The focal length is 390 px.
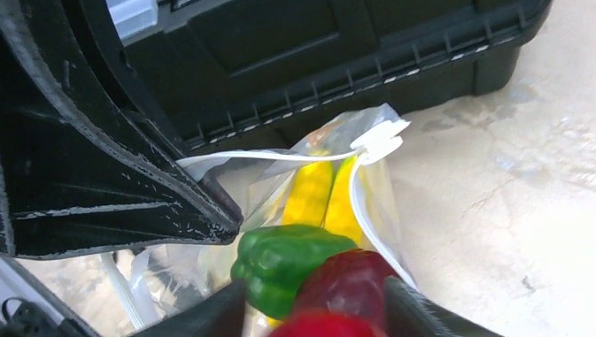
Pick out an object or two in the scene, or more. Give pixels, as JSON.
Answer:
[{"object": "green pepper", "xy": [278, 256]}]

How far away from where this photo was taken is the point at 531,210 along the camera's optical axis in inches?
13.02

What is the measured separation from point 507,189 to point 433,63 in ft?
0.466

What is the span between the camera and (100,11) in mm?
121

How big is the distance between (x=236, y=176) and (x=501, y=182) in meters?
0.289

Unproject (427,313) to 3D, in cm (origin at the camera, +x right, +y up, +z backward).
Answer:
(3.3, -3.7, -9.5)

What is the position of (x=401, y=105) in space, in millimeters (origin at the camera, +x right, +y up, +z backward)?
(106, 64, -390)

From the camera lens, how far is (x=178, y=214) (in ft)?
0.496

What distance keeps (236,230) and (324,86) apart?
19.2cm

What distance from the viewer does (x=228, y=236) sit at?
165 mm

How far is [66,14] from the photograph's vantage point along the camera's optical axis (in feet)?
0.348

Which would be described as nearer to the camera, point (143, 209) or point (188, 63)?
point (143, 209)

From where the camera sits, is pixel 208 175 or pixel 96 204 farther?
pixel 208 175

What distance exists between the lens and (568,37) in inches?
15.15

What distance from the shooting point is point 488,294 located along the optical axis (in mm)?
317

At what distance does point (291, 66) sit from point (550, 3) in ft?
0.672

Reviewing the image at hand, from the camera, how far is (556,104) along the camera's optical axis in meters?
0.362

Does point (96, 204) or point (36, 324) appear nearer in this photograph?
point (96, 204)
